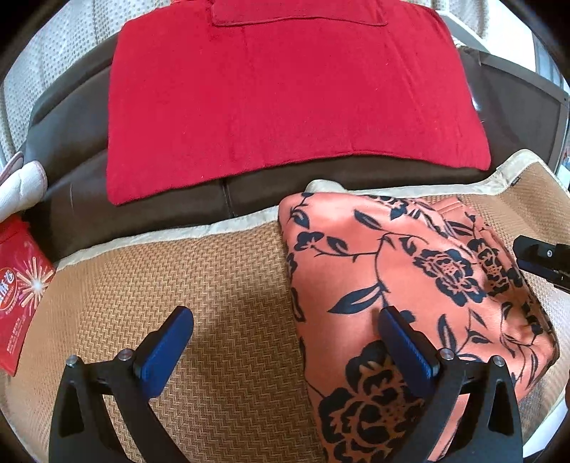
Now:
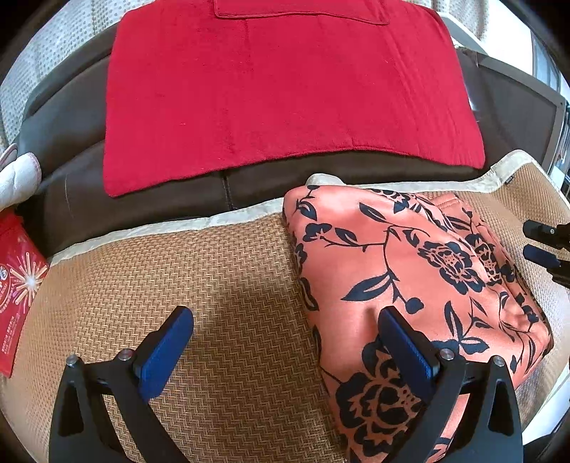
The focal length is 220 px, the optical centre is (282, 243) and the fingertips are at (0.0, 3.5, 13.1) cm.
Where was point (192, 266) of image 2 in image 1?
[190, 275]
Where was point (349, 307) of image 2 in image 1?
[335, 320]
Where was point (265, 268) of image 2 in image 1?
[260, 276]
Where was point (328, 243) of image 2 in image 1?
[318, 252]
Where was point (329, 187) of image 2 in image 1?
[323, 194]
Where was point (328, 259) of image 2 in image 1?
[318, 269]
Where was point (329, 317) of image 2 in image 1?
[315, 329]
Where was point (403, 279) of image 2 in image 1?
[394, 290]
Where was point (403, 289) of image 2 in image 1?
[394, 301]
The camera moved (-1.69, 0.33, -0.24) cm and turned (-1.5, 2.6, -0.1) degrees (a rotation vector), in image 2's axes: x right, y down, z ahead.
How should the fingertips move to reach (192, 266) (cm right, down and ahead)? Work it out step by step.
Match in image 1: (190, 275)
Lens distortion: too large to triangulate
Estimated depth ≈ 26.0 cm
Right of the camera ≈ -11.4 cm
Down from the camera ≈ 2.9 cm
From the fingertips = (right, down, depth) − fingertips = (-11.4, 2.9, 26.0) − (0.0, 3.5, 13.1) = (-11.4, -0.6, 12.9) cm
Would the fingertips close on that exact spot? no
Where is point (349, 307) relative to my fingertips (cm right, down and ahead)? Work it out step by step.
Match in image 1: (335, 320)
Lens distortion: small
With the camera's turn undone = (335, 320) rotated by (1.5, -2.6, 0.1) degrees = (324, 313)
Parallax in x = 324 − 349 = -25 px
Pixels from centre = 324 − 282 = 42 px
Depth = (focal length × move right − pixels from centre × move ahead) / parallax = (220 × (-1.69) − 42 × (-0.24)) / (-25) = (-371.8 − (-10.08)) / (-25) = -361.72 / (-25) = 14.5 cm
Right of the camera ≈ 4.7 cm
Down from the camera ≈ 4.5 cm
From the fingertips = (right, down, depth) − fingertips = (4.7, 4.5, 14.5) − (0.0, 3.5, 13.1) = (4.7, 1.0, 1.4) cm
Would the fingertips close on that exact spot? maybe
